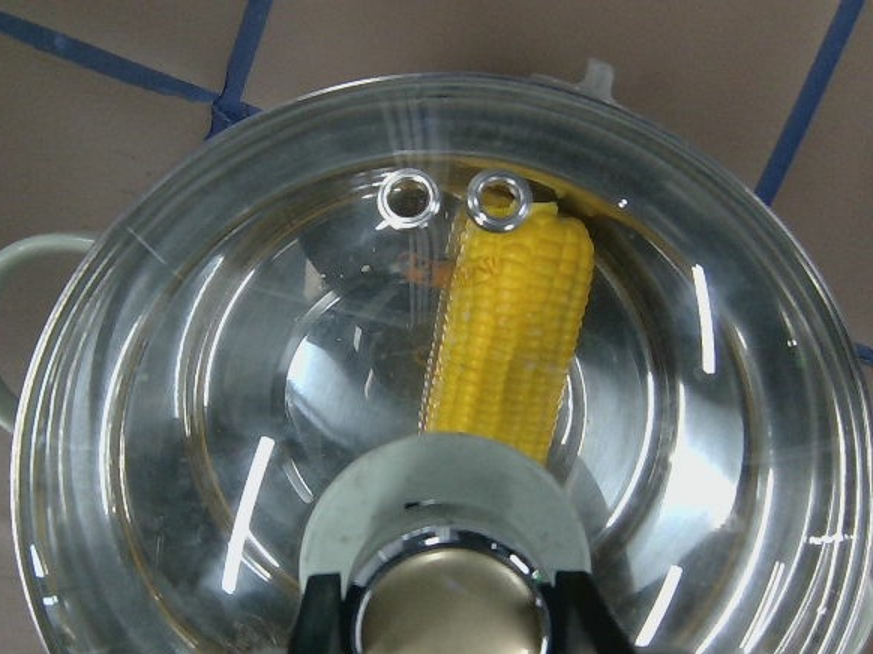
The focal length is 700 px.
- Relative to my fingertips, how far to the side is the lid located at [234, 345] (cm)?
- left by 7.5 centimeters
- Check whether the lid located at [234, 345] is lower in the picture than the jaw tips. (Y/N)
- N
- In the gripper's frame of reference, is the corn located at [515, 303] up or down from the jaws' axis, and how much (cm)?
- up by 6.8 centimeters
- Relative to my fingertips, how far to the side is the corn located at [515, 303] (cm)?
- right by 2.8 centimeters
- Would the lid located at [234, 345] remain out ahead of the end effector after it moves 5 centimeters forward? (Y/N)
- Y
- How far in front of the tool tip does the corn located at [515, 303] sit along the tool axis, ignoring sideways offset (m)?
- 0.081 meters
